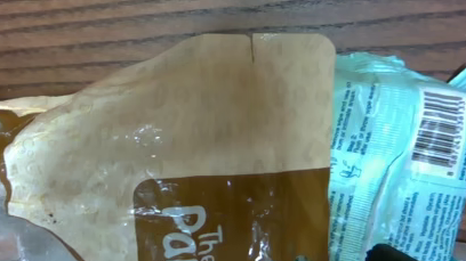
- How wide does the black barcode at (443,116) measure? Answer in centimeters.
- 1.3 centimeters
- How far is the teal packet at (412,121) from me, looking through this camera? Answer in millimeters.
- 121 millimeters
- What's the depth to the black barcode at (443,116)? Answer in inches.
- 4.7 inches
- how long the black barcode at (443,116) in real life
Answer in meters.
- 0.023 meters
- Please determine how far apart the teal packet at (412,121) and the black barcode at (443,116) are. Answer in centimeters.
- 1.0 centimeters
